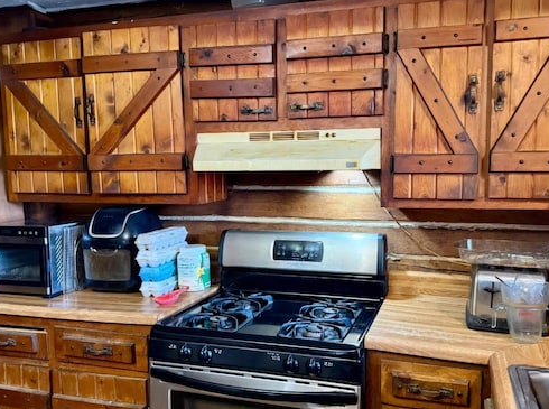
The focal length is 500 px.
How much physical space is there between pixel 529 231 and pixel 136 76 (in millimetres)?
1805

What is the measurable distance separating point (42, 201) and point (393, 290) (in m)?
1.72

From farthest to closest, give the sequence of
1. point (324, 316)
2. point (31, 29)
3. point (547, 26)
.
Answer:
point (31, 29) > point (324, 316) > point (547, 26)

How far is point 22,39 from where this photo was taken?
239cm

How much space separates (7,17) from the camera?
264 cm

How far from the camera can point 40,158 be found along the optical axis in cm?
238

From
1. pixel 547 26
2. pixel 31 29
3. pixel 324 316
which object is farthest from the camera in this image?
pixel 31 29

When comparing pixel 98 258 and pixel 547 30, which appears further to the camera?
pixel 98 258

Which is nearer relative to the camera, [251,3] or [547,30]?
[547,30]

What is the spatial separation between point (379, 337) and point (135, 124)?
4.52ft

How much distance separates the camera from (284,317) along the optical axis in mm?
2055

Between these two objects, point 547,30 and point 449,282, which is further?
point 449,282

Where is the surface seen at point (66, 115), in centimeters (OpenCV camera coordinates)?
(-96, -41, 234)

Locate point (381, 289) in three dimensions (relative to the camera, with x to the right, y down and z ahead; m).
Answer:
(0.47, 0.37, 2.15)

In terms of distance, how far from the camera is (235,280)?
2.36 metres

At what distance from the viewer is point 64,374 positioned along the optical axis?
2.11 metres

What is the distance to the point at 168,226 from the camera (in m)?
2.62

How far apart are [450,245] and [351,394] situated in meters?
0.86

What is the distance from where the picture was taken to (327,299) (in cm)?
223

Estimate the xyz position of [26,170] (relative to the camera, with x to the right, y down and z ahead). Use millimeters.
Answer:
(-1189, -161, 2426)

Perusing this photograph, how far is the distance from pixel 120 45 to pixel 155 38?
0.17 m

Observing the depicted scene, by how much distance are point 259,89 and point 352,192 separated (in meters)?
0.64

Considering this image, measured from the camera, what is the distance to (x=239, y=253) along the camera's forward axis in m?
2.34
